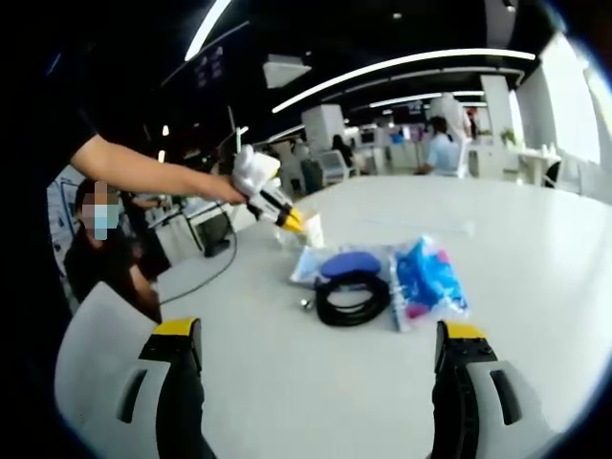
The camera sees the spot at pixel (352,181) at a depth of 44.7 inches.
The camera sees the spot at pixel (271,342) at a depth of 9.7 inches.
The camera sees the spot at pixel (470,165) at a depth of 82.5 inches.
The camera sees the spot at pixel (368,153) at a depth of 137.1 inches.
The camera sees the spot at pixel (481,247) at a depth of 12.0 inches.
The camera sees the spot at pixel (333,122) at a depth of 190.1 inches.
